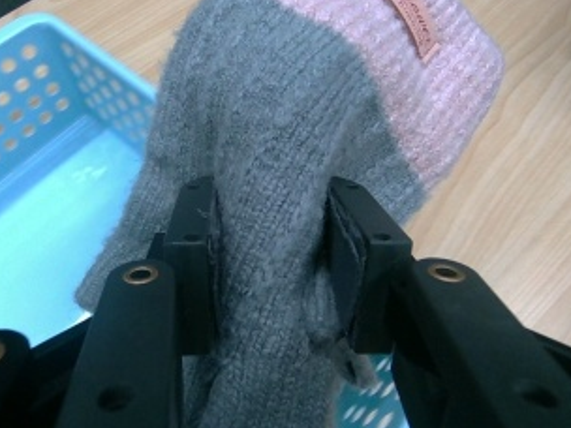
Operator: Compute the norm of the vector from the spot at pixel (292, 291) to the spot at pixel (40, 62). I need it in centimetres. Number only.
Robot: 25.8
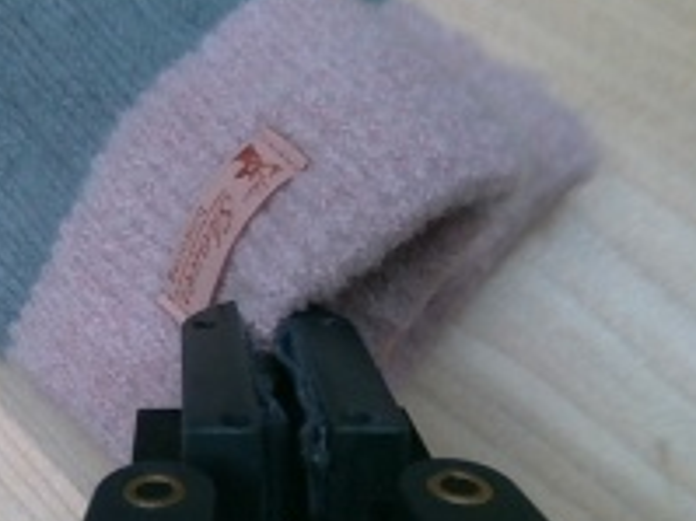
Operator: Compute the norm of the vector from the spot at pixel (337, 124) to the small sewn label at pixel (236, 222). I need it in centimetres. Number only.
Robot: 2.5
